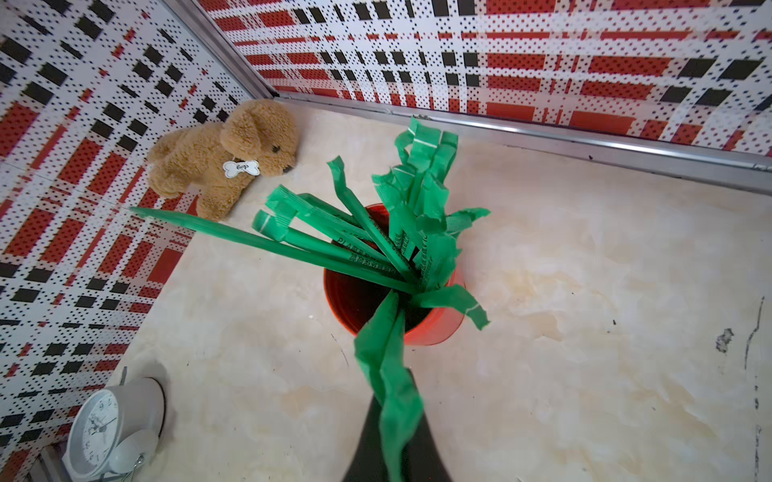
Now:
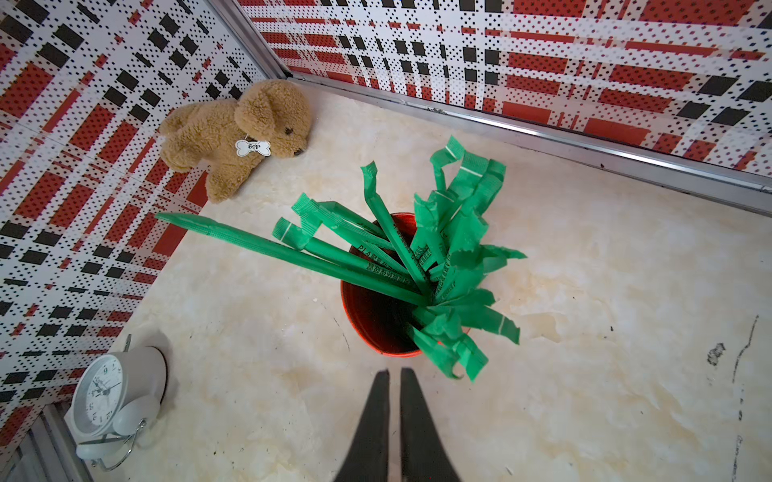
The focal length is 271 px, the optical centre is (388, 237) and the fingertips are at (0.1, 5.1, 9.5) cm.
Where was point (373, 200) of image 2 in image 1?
[345, 194]
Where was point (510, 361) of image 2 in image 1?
[513, 364]
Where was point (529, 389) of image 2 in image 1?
[535, 392]
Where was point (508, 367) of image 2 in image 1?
[512, 371]
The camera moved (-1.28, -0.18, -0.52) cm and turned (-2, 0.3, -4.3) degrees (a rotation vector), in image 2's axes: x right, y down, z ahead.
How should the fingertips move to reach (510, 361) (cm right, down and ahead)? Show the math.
Same point in image 1: (513, 364)
Lens distortion: small, but non-square pixels can throw off triangulation
Depth ≈ 30.2 cm
Right of the camera ≈ 13.6 cm
Down from the camera ≈ 12.9 cm
From the fingertips = (right, down, depth) − fingertips = (13.6, 12.9, 30.2) − (0.1, 5.1, 9.5) = (13.5, 7.8, 20.7) cm
Is that point where the fingertips would close? no
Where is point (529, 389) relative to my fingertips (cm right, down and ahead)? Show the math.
Same point in image 1: (535, 392)
Lens distortion: small
Without the rotation = (535, 392) rotated by (2, -0.3, 4.3) degrees = (519, 390)
Parallax in x = 519 − 529 = -10 px
Pixels from centre = 519 − 388 = 131 px
Depth = (focal length × move right − pixels from centre × move ahead) / parallax = (271 × (-1.28) − 131 × (-0.52)) / (-10) = (-346.88 − (-68.12)) / (-10) = -278.76 / (-10) = 27.9 cm
Right of the camera ≈ 14.6 cm
Down from the camera ≈ 14.7 cm
From the fingertips = (right, down, depth) − fingertips = (14.6, 14.7, 27.9) − (0.1, 5.1, 9.5) = (14.5, 9.6, 18.4) cm
Is that point where the fingertips would close? no
